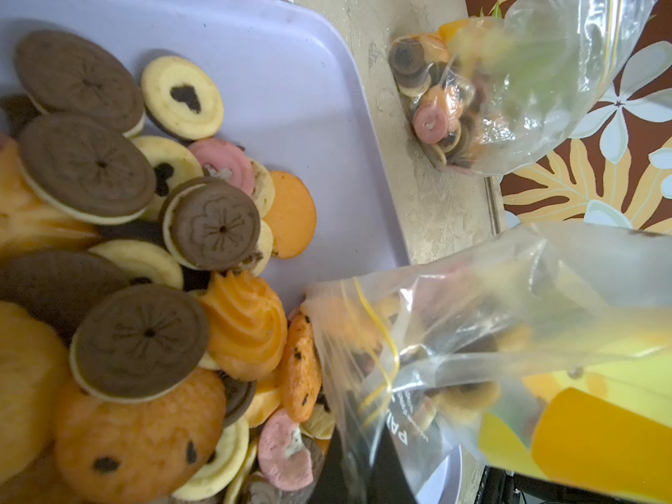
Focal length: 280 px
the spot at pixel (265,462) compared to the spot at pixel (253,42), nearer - the spot at pixel (265,462)
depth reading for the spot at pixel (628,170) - 16.3 in
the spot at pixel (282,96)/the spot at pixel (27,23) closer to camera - the spot at pixel (27,23)
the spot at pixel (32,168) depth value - 3.1 in
